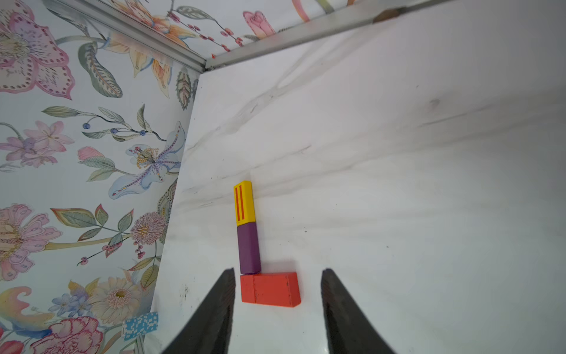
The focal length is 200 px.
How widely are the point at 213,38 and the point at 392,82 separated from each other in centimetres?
38.4

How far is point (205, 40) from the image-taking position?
1.425 feet

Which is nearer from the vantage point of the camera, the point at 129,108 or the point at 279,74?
the point at 279,74

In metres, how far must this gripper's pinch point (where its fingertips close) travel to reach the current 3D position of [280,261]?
0.158

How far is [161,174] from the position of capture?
55.0cm

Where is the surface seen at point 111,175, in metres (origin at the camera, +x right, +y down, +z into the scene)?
(-0.398, 0.014, 0.477)

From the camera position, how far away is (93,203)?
0.466 m

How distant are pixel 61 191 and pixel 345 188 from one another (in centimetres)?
58.0

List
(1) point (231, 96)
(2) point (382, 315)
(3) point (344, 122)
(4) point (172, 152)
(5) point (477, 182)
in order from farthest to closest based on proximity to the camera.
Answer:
(4) point (172, 152) > (1) point (231, 96) > (3) point (344, 122) > (2) point (382, 315) > (5) point (477, 182)

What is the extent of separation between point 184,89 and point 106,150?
23.4 cm

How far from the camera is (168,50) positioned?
1.557ft

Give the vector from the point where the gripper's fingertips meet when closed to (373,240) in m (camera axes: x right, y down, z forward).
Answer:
(0.085, 0.007, 0.077)

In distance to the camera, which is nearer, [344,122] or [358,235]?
[358,235]

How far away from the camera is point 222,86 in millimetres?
411

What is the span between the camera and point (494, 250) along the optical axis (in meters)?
0.124

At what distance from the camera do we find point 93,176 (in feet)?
1.494

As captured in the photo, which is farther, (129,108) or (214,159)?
(129,108)

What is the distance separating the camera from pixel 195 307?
1.213ft

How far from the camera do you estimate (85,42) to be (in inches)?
15.66

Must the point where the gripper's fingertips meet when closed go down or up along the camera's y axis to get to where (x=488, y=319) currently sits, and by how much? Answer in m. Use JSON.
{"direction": "down", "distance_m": 0.036}

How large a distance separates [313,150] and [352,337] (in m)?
0.185

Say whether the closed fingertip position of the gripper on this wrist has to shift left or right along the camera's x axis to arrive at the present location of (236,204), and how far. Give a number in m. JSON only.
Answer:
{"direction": "left", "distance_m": 0.061}

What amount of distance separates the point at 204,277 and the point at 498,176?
0.405m

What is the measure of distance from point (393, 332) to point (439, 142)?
14.2 cm

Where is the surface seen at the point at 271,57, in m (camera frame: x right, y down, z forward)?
(-0.007, -0.162, 0.308)

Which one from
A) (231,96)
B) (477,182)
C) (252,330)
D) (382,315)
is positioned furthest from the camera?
(231,96)

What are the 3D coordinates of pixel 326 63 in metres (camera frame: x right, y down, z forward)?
(0.059, -0.117, 0.233)
